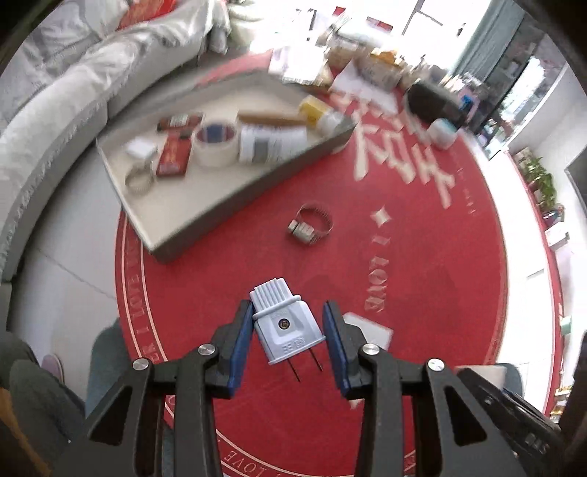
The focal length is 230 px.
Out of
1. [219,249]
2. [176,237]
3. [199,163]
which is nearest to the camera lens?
[176,237]

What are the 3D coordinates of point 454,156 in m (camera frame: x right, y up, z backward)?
(0.375, 0.214, -0.375)

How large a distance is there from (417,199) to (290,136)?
0.647ft

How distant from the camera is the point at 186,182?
8.51 inches

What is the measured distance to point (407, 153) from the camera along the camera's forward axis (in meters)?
0.32

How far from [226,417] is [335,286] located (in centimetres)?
15.3

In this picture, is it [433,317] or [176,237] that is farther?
[433,317]

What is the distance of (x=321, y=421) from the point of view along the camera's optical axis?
0.501ft

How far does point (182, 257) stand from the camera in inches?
7.48

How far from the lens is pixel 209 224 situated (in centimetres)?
19.3

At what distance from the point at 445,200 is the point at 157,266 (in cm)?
40.0

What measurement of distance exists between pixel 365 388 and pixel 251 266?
0.496ft

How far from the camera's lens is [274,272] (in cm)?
20.0

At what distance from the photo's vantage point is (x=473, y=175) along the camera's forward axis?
36.8 cm

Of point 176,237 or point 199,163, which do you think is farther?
point 199,163

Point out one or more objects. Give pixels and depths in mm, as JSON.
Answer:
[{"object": "mat", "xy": [422, 294], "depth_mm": 218}]

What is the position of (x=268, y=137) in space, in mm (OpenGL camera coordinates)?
(-20, 116, -211)

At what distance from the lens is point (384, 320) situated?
0.652 feet
